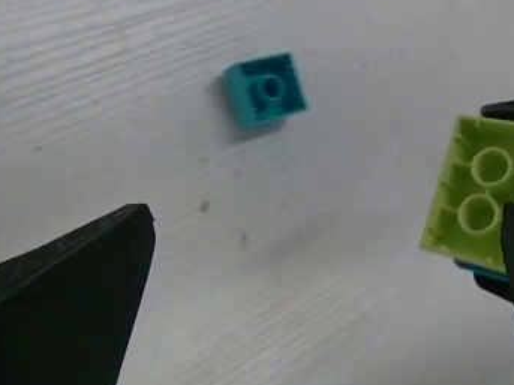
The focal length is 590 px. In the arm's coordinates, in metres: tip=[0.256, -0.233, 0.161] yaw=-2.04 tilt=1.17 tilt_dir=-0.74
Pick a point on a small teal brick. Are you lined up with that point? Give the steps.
Small teal brick: at (264, 92)
Spot straight below the gripper: (162, 242)
Error right in the image ≈ 0.044 m
Error up in the image ≈ 0.076 m
Image right, in the arm's axes = (cos(yaw), sin(yaw)) = (cos(-2.04), sin(-2.04)) = (-0.452, -0.892)
Image up, in the arm's axes = (-sin(yaw), cos(yaw)) = (0.892, -0.452)
Move = error right × image right + error up × image up = 0.044 × (-0.452, -0.892) + 0.076 × (0.892, -0.452) = (0.048, -0.074) m
Goal = tip + move = (0.256, -0.233) + (0.048, -0.074) = (0.304, -0.307) m
Distance to move = √(0.048² + (-0.074)²) = 0.088 m
Lined up (within 0.02 m)? 0.088 ≥ 0.02, so no
